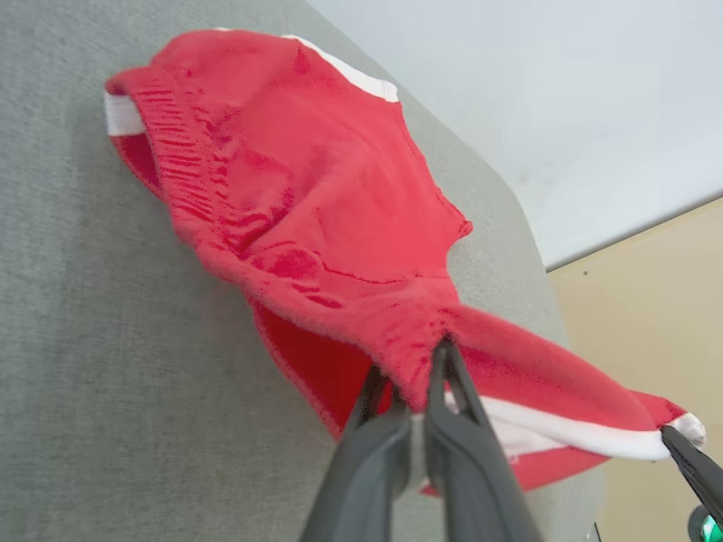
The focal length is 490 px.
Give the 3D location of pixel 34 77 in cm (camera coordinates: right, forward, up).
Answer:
(-11.4, 17.9, 6.8)

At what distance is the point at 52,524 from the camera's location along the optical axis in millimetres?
140

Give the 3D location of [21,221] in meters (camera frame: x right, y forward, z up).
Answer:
(-0.105, 0.158, 0.015)

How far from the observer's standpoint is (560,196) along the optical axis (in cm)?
121.3

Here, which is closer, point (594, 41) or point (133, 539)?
point (133, 539)

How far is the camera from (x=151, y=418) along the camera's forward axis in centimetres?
17.0

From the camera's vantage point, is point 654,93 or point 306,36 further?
point 654,93

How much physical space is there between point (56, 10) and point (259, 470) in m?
0.196

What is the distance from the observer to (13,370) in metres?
0.144

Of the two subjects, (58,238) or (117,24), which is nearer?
(58,238)

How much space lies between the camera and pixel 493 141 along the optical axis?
3.347 feet

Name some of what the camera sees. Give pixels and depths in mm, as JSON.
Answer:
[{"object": "garment", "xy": [302, 202], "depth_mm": 181}]

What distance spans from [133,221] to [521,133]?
37.64 inches

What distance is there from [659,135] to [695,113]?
0.082 meters

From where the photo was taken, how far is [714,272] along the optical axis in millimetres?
1056

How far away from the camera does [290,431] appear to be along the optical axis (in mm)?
215

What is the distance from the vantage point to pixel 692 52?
85.4cm

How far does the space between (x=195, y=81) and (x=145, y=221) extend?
5.5 centimetres
